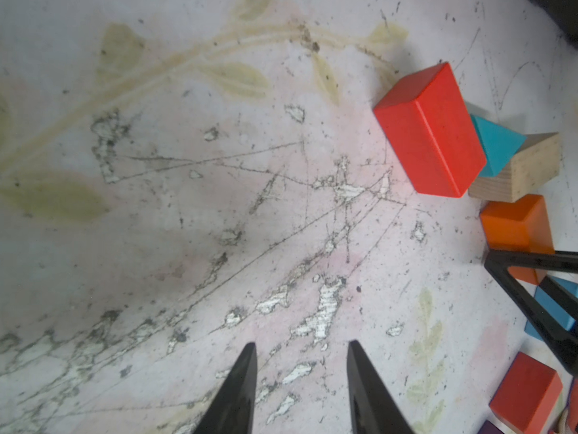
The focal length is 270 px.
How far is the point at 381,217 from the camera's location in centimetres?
15.8

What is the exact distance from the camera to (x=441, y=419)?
0.712 ft

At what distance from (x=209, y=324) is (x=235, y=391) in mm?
57

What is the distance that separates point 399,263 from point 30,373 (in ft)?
0.588

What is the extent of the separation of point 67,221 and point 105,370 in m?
0.057

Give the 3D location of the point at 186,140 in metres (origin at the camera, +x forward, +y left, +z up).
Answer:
(0.110, 0.041, 0.029)

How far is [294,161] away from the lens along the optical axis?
5.10 inches

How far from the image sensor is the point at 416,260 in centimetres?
17.6

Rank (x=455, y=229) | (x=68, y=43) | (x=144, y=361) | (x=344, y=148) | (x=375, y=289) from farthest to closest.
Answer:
(x=455, y=229) > (x=375, y=289) > (x=344, y=148) > (x=144, y=361) > (x=68, y=43)

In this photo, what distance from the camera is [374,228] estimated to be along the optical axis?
15.7 cm

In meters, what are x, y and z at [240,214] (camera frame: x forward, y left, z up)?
(0.124, 0.022, 0.001)

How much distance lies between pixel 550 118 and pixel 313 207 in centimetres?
24.2

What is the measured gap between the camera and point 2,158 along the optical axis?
0.090m

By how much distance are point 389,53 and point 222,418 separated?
0.166 metres

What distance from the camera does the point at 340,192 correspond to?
14.3 centimetres

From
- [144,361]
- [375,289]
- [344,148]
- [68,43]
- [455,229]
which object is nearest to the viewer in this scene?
[68,43]

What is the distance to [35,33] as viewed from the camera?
0.287ft

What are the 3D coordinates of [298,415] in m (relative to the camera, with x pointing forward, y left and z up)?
(0.156, -0.006, -0.106)

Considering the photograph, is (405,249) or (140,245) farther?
(405,249)

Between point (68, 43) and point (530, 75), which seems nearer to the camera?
point (68, 43)

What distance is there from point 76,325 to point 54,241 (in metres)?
0.031

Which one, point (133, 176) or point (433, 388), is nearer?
point (133, 176)

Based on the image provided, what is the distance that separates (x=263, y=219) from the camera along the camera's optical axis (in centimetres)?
12.8
